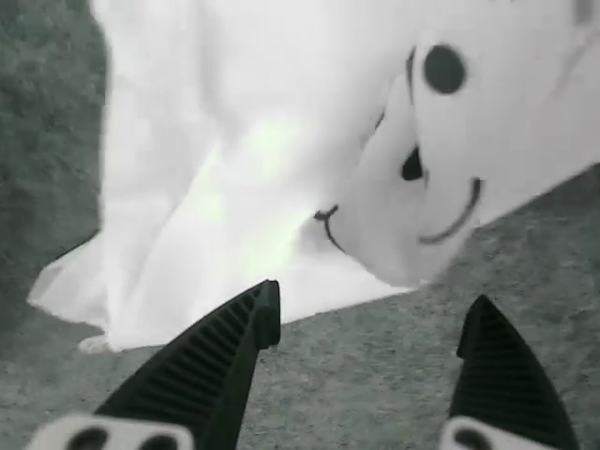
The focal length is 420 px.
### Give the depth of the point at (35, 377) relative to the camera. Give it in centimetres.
20.3 cm

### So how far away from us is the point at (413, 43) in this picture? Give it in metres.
0.127 m

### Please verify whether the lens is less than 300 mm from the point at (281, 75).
yes

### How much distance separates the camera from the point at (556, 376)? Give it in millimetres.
199 mm

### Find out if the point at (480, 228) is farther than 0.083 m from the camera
yes

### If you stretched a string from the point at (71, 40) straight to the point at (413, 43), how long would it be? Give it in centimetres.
10.3 cm

